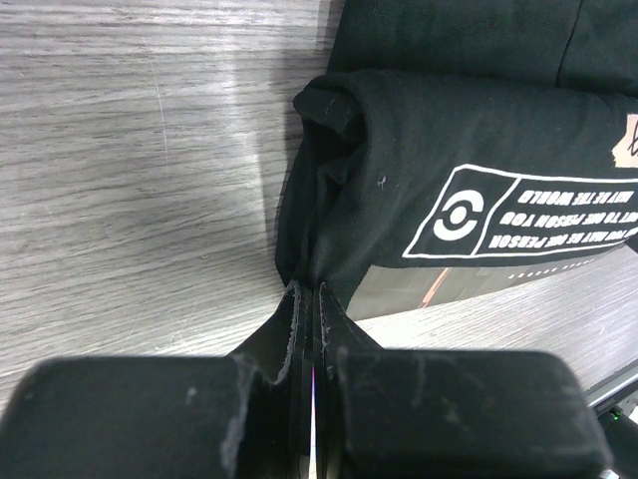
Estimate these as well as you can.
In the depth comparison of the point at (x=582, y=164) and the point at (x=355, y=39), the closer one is the point at (x=355, y=39).
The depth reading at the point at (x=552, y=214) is 16.0 centimetres.
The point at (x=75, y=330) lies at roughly 12.1 centimetres from the camera.
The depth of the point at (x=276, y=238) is 14.2 centimetres.
